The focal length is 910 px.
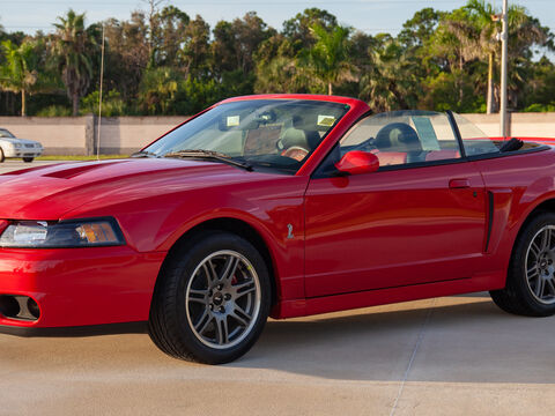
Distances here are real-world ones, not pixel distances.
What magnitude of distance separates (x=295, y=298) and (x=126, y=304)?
3.60ft

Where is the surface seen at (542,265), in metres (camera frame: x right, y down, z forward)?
(1.89, 0.41, 6.54)

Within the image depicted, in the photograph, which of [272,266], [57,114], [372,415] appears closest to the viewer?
[372,415]

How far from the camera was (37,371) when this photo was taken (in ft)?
15.9

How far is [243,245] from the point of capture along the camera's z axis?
16.1 ft

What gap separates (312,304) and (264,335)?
23.7 inches

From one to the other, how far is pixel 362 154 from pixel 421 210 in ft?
2.08

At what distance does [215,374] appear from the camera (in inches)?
188

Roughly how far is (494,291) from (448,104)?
202 ft

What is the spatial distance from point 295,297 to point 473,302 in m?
2.32

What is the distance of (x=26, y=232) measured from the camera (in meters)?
4.46

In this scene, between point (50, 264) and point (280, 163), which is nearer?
point (50, 264)

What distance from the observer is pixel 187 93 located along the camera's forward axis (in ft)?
211

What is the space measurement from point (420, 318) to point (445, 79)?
6318cm

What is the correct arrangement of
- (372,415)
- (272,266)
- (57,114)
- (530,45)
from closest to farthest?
(372,415), (272,266), (530,45), (57,114)

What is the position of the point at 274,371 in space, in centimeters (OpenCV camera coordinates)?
(-2, 87, 486)

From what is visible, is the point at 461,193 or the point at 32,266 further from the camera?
the point at 461,193

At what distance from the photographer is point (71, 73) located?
65699 mm

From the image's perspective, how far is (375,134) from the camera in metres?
5.76

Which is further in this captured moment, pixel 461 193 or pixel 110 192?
pixel 461 193

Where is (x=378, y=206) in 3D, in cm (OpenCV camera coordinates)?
(60, -1, 547)

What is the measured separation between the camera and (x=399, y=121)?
5913 millimetres

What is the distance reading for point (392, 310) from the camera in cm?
661
